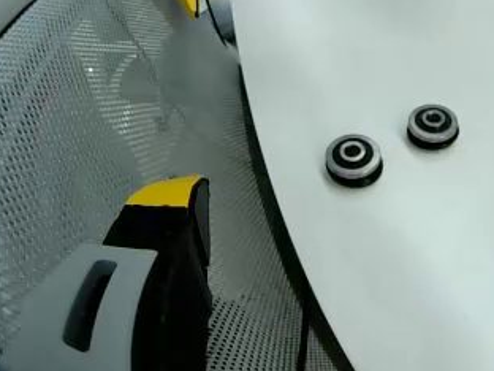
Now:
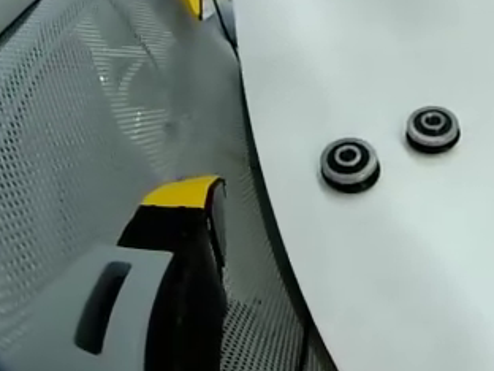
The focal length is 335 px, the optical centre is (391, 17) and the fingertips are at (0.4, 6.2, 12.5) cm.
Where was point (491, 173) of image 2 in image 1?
[490, 167]
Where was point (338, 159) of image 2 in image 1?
[342, 154]
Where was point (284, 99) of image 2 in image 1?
[284, 95]
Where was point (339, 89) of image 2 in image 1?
[335, 86]
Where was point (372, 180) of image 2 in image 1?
[375, 176]
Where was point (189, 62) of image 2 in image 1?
[184, 58]
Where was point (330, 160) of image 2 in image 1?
[335, 156]
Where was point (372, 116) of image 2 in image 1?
[370, 113]
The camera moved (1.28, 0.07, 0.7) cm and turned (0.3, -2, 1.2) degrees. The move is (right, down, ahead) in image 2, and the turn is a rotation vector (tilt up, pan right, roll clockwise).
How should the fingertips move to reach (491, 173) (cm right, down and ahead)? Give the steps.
In image 1: (490, 167)
Lens distortion: large, but it mostly cancels out here
Without the rotation = (490, 167) rotated by (-0.3, 2, -1.2) degrees = (506, 169)
Disparity in x = 506 - 491 = 15 px
Pixels from centre = 506 - 391 = 115 px
Depth = (focal length * move right - pixels from centre * move ahead) / disparity = (335 * 1.28 - 115 * 0.7) / 15 = (428.8 - 80.5) / 15 = 348.3 / 15 = 23.2 cm
Right of the camera ~ 7.8 cm
Down from the camera ~ 12.1 cm
Offset = (right, down, depth) - fingertips = (7.8, 12.1, 23.2) - (0.4, 6.2, 12.5) = (7.4, 5.9, 10.7) cm
Between the fingers? no
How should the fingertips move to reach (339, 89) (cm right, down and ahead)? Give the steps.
In image 1: (335, 86)
Lens distortion: small
Without the rotation = (335, 86) rotated by (-0.3, 2, -1.2) degrees = (348, 89)
Disparity in x = 348 - 339 = 9 px, too small to triangulate
Estimated depth ~ 32.6 cm
Right of the camera ~ -5.2 cm
Down from the camera ~ 7.2 cm
Offset = (right, down, depth) - fingertips = (-5.2, 7.2, 32.6) - (0.4, 6.2, 12.5) = (-5.6, 1.0, 20.1) cm
Between the fingers? no
